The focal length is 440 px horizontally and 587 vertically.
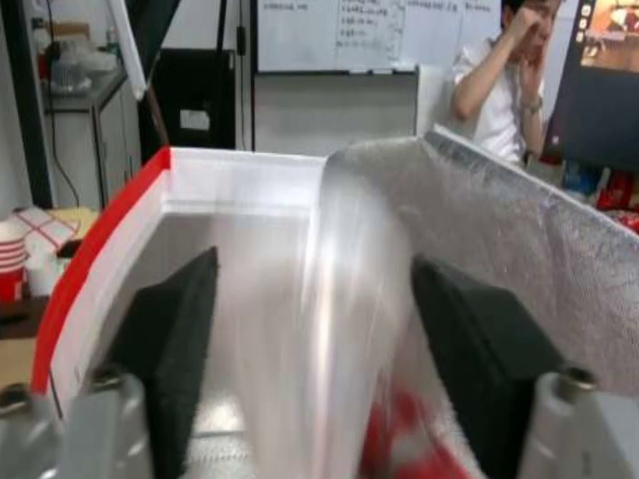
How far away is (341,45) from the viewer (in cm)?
238.5

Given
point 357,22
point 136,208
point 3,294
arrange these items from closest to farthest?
point 136,208, point 3,294, point 357,22

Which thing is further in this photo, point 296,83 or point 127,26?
point 296,83

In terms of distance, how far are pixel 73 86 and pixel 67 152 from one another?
0.175 m

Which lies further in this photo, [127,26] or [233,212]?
[127,26]

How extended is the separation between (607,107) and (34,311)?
1338mm

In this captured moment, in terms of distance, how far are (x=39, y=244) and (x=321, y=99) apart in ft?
6.257

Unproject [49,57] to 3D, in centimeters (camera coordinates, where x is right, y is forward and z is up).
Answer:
(-96.8, 148.9, 49.2)

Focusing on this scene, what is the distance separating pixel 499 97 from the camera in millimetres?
1749

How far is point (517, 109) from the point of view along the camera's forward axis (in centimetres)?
179.2

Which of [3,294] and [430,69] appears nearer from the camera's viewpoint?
[3,294]

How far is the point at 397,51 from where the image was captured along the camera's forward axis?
2462 millimetres

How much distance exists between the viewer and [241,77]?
100.15 inches

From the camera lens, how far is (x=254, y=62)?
2.298m

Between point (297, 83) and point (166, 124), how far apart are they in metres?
0.798

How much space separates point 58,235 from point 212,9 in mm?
1684

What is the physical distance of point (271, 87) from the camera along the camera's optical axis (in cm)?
256.0

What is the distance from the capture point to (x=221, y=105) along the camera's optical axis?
254.3 centimetres

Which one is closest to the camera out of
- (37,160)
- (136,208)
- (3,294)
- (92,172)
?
(136,208)

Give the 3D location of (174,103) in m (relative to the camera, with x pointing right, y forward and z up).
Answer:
(-0.845, 2.491, 0.596)

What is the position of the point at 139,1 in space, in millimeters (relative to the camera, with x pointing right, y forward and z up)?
(-414, 979, 411)

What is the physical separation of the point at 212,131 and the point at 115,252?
8.072 ft

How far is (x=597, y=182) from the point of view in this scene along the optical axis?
1209 mm
